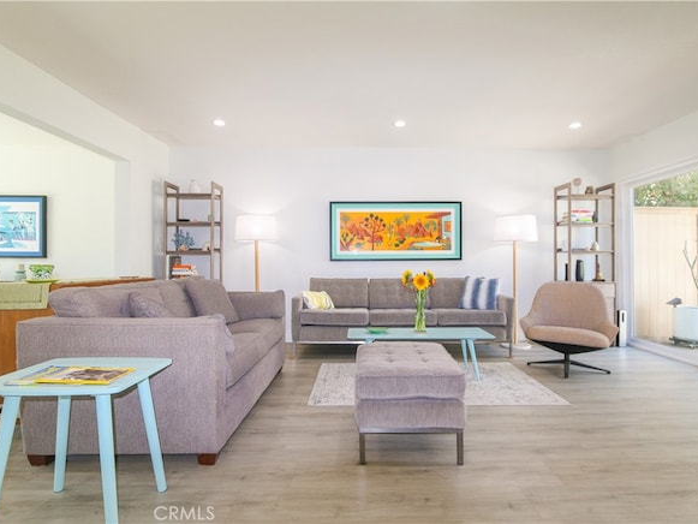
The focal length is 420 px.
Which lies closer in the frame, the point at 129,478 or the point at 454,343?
the point at 129,478

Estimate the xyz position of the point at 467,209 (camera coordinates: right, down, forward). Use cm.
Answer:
(154, -68, 545)

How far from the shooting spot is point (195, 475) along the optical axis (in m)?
2.03

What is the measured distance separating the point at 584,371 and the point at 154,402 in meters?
3.61

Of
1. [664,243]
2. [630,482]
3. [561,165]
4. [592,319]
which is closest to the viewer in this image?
[630,482]

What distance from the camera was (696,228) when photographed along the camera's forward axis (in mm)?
4195

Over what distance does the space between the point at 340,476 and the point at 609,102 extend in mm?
3862

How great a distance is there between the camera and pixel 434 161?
546 cm

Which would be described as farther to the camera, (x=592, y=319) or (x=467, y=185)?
(x=467, y=185)

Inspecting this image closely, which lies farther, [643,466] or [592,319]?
[592,319]

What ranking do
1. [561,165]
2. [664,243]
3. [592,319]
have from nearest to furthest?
[592,319] → [664,243] → [561,165]

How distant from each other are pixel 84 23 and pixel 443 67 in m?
2.32

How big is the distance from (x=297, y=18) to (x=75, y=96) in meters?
2.31

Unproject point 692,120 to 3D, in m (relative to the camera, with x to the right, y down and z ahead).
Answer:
(3.40, -1.40, 4.11)

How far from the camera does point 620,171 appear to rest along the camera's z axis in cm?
526

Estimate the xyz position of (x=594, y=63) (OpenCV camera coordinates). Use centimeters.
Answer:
(176, -142, 299)

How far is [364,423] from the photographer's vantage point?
6.98 ft

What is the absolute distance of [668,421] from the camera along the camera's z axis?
2.64 m

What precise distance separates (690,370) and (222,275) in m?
5.14

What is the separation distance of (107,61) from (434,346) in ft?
9.97

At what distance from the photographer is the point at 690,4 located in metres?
2.29

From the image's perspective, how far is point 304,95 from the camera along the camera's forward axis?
12.0 ft

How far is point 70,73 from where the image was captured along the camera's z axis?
3.27 meters
